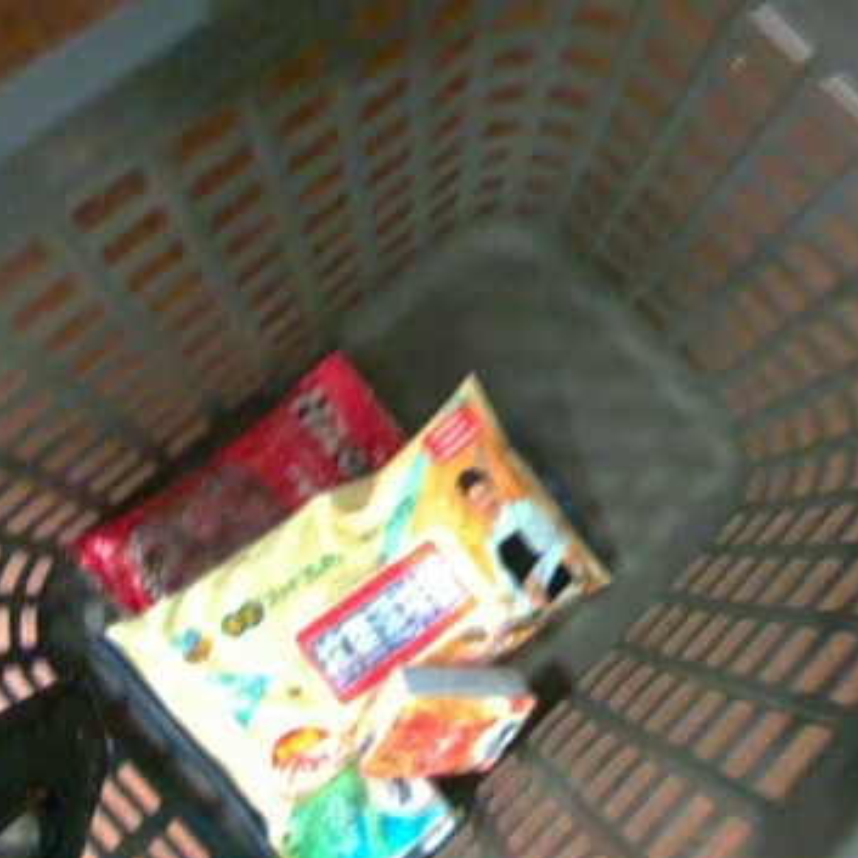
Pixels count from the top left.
What left-right shift would put the TCP in line with the red snack packet located at (329, 436) (inches)? Don't use digits.
Answer: three inches to the left
Which side of the fingers is the basket located at (837, 305) on, and how far over (inches)? Don't use digits.
Answer: six inches to the right
Estimate the camera's range to the basket located at (837, 305). Measure in inches. Don't use digits.
Answer: fourteen inches
